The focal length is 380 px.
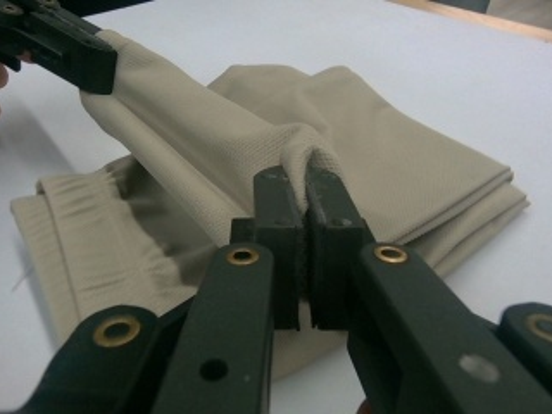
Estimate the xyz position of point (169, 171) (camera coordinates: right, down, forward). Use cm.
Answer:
(-4.2, -1.4, 14.9)

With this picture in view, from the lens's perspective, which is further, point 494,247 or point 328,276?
point 494,247

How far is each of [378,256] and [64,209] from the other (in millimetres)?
177

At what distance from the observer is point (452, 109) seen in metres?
0.279

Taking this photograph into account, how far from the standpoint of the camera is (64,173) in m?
0.234

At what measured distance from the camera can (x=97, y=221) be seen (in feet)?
0.620

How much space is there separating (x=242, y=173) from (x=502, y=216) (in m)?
0.150

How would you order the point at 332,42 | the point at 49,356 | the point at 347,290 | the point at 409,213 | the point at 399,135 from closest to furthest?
the point at 347,290 → the point at 49,356 → the point at 409,213 → the point at 399,135 → the point at 332,42

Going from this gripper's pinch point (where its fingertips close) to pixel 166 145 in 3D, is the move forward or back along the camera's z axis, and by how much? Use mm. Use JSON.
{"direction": "forward", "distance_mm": 45}

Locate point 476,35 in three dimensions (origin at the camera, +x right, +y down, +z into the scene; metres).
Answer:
(0.204, -0.175, 0.384)

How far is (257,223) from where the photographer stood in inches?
3.23

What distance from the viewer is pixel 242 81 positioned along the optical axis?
0.270m

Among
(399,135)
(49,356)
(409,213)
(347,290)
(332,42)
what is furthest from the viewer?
(332,42)

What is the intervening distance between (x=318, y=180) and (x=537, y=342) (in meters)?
0.059

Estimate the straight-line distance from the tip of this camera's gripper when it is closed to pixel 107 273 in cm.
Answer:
10.2

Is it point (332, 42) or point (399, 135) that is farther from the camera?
point (332, 42)

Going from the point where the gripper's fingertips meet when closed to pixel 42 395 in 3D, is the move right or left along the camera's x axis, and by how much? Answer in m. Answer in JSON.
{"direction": "left", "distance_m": 0.035}

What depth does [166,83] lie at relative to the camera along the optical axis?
162mm

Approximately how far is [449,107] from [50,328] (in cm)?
28.6

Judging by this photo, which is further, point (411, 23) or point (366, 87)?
point (411, 23)

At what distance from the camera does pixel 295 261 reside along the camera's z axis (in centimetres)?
8.2

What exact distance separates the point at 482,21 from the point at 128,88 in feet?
1.555

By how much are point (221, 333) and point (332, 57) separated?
1.105 feet

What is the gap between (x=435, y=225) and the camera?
178mm

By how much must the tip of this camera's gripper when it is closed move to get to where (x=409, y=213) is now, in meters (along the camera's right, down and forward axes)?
(0.058, -0.004, 0.068)

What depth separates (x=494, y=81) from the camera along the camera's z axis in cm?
30.9

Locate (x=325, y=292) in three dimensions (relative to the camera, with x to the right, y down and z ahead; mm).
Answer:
(11, 19, 82)
